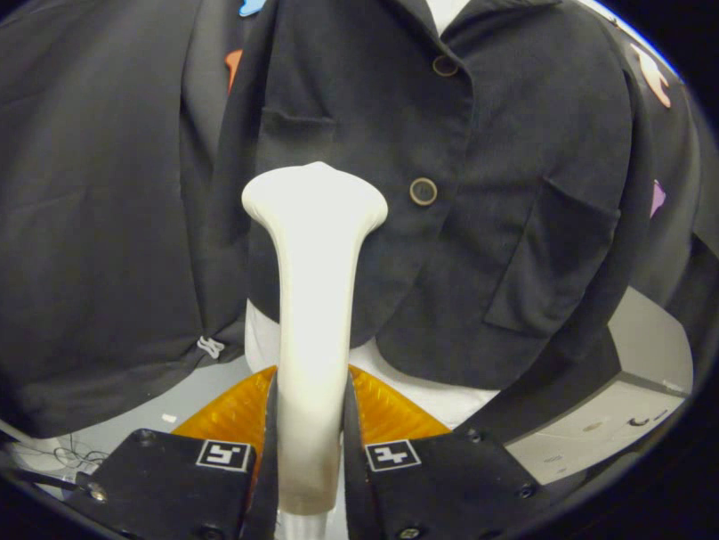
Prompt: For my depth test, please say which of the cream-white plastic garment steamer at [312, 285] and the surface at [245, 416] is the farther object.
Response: The cream-white plastic garment steamer at [312, 285] is deeper.

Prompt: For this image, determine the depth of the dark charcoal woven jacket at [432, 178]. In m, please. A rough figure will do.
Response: 0.21m from the camera.

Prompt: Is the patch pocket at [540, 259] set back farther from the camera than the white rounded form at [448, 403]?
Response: No.

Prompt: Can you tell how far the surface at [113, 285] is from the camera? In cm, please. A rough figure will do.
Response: It's about 67cm away.

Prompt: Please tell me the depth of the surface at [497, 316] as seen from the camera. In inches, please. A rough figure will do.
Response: The surface at [497, 316] sits about 9in away.

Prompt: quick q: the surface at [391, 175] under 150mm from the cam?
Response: No.

